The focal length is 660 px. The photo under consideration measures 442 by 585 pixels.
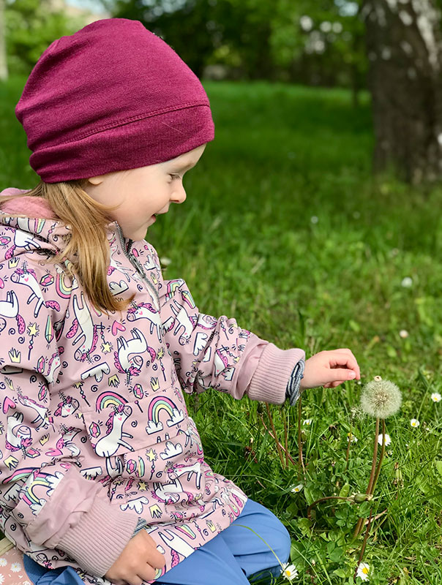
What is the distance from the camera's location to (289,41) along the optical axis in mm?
13727

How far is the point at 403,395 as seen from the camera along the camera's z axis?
8.70 ft

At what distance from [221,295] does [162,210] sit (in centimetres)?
150

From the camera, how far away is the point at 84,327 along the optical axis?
1.64 m

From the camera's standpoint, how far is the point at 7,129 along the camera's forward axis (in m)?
6.77

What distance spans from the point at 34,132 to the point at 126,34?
337 mm

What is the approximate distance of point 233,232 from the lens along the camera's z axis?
4.40m

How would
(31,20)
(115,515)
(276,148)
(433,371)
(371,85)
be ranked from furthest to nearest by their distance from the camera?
(31,20) > (276,148) > (371,85) > (433,371) > (115,515)

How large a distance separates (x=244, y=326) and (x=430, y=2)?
15.2 feet

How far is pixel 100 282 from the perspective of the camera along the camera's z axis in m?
1.62

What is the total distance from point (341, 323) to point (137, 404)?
2.04 m

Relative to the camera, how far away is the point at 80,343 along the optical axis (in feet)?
5.38

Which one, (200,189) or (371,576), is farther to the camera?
(200,189)

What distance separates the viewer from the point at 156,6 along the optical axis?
19484 mm

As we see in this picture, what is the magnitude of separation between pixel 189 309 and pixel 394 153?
509 centimetres

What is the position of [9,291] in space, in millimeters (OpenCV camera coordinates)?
(-482, -3, 1510)

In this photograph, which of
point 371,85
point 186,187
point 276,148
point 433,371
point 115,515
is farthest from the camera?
point 276,148

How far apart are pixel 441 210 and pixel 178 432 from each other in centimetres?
422

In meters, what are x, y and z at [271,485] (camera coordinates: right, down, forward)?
(0.16, 0.62, 2.11)

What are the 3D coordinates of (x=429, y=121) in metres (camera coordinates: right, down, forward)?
(2.00, -1.64, 6.33)

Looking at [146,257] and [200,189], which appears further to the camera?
[200,189]

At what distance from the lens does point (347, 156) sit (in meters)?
8.95

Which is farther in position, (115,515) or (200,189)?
(200,189)
